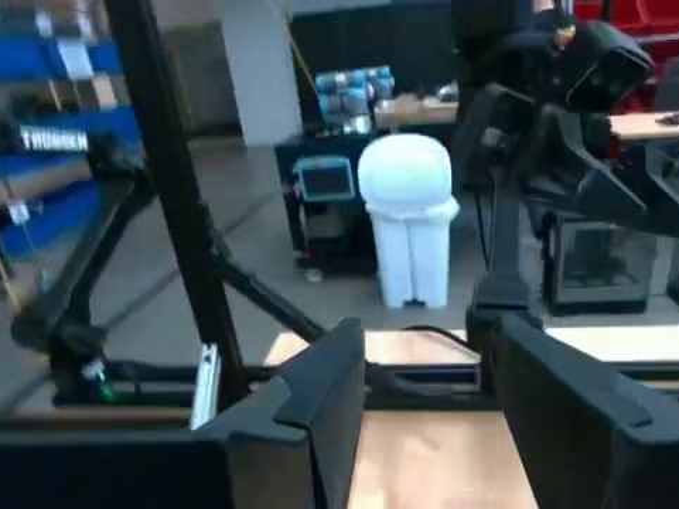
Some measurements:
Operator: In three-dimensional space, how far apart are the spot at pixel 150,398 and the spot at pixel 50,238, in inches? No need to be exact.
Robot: 134 in
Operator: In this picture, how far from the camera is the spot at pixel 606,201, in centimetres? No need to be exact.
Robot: 24 cm
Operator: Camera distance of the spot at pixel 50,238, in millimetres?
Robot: 3526 mm
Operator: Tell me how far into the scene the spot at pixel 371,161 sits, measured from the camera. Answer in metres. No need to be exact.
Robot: 2.07 m
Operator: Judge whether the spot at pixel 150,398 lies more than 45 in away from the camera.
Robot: no
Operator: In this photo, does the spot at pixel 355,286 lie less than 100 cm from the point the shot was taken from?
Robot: no
